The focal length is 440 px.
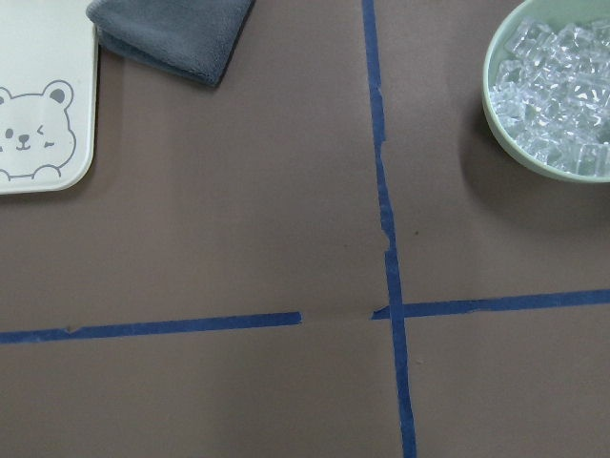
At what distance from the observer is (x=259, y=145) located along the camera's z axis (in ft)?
1.193

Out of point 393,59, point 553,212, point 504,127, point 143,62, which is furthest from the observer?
point 143,62

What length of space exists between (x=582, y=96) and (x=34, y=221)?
440 mm

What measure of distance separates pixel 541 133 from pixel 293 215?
0.608ft

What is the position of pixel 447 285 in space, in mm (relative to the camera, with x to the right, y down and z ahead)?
(105, 43, 327)

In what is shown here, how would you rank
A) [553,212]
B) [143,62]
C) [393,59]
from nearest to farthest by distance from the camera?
1. [553,212]
2. [393,59]
3. [143,62]

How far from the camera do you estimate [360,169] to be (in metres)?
0.349

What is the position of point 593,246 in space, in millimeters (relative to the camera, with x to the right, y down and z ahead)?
(207, 14, 316)

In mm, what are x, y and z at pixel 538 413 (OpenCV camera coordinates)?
(162, 130, 306)

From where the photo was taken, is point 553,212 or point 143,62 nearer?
point 553,212

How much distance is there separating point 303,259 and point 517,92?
0.193m

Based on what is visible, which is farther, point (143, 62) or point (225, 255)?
point (143, 62)

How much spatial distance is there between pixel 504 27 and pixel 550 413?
26.5cm

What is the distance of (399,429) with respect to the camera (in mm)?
318

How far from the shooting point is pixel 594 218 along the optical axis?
31.9 centimetres

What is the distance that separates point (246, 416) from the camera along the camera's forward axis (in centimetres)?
33.5

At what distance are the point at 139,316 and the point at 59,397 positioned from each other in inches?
3.67

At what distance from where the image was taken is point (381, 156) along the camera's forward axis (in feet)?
1.141

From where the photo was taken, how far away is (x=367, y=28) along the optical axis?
36.5 cm

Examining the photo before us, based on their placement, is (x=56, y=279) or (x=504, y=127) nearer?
(x=504, y=127)

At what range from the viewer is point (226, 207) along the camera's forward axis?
36.0 cm

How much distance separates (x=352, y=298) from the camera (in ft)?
1.101

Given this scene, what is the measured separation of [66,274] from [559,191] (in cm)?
39.8
